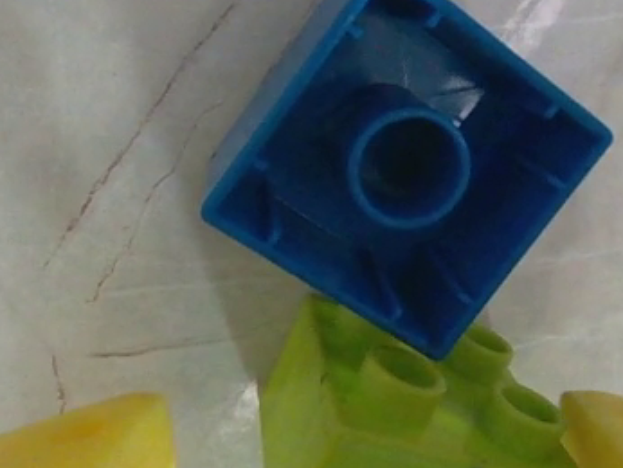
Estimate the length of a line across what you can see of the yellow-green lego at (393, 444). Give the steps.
Actual size: about 3.6 cm
Endpoints: (263, 444), (560, 444)
Apparent size = 560 - 263 = 297 px
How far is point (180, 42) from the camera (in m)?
0.088
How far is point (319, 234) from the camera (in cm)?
8.3
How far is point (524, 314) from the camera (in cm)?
10.6
